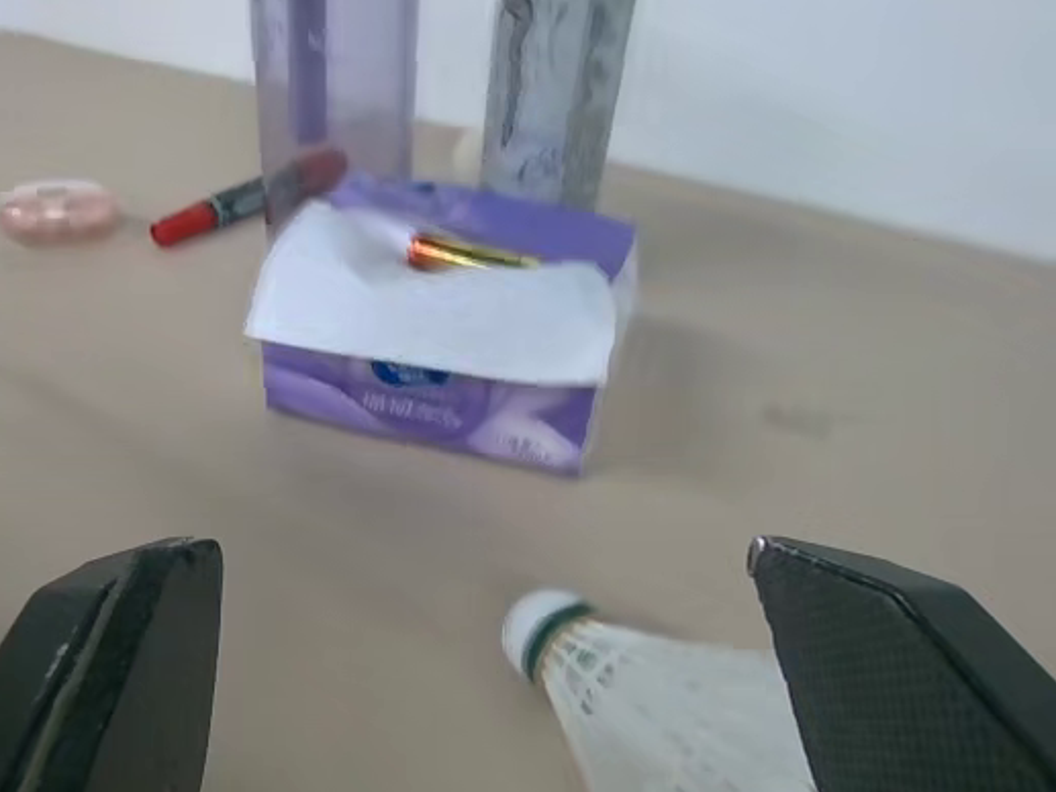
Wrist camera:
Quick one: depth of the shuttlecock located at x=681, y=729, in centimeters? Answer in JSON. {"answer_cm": 18.7}
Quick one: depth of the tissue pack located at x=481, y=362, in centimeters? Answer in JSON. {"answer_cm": 26.3}
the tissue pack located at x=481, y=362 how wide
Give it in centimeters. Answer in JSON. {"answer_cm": 11.7}
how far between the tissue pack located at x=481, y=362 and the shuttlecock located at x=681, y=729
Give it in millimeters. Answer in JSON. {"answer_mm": 130}
